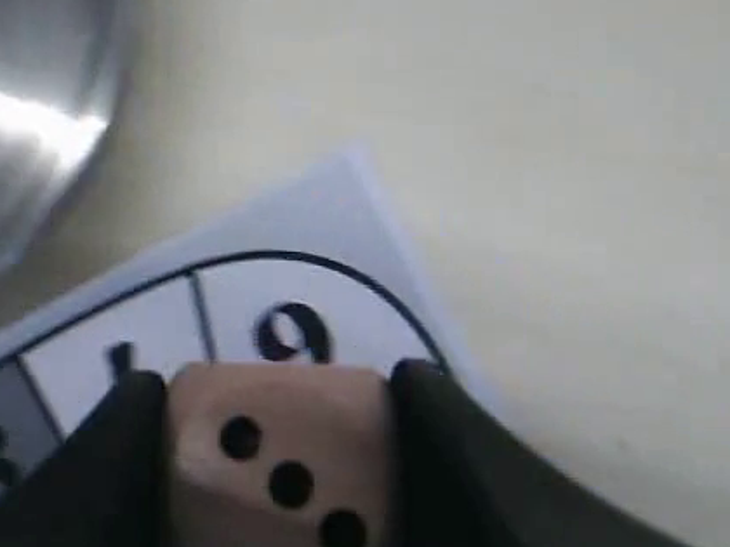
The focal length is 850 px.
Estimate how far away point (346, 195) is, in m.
0.235
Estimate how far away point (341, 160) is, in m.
0.235
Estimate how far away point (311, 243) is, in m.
0.235
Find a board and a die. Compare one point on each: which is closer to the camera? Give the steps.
Board: at (305, 273), depth: about 23.5 cm
Die: at (282, 447), depth: about 10.5 cm
Depths: 10.5 < 23.5
Closer: die
